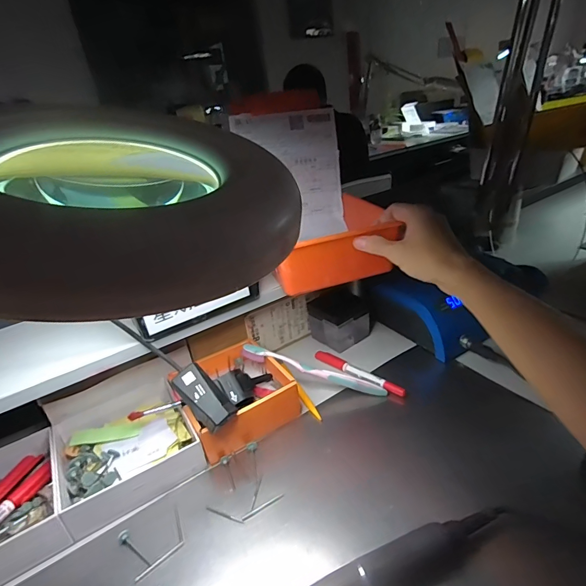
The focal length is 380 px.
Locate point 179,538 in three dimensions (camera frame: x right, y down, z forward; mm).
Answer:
(-102, 220, 343)

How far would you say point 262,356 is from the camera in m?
0.48

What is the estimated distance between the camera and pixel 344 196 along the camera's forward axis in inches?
21.83

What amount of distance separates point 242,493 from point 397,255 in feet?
0.92

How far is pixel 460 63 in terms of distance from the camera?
2.369 ft

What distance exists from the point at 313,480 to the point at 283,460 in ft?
0.13

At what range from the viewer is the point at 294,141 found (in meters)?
0.53

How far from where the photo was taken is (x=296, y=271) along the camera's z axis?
413 mm

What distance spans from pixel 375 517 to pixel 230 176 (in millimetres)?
313

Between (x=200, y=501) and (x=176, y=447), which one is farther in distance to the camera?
(x=176, y=447)

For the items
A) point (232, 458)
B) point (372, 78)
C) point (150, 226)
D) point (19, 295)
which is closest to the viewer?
point (19, 295)

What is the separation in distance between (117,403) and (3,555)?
17.4 centimetres

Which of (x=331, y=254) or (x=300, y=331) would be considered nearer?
(x=331, y=254)

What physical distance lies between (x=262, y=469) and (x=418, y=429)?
17.5 centimetres

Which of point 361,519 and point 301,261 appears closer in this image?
point 361,519

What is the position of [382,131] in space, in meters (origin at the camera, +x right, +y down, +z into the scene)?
(0.553, -1.001, 2.357)

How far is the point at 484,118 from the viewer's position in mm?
717

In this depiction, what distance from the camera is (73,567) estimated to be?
13.03 inches

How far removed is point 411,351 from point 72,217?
46.4cm

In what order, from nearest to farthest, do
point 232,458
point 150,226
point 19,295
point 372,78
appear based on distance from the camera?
point 19,295, point 150,226, point 232,458, point 372,78

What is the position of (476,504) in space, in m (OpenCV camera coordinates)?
(0.160, 0.184, 0.332)

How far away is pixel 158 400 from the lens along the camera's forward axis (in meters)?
0.50

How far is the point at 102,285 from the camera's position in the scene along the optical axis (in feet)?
0.52
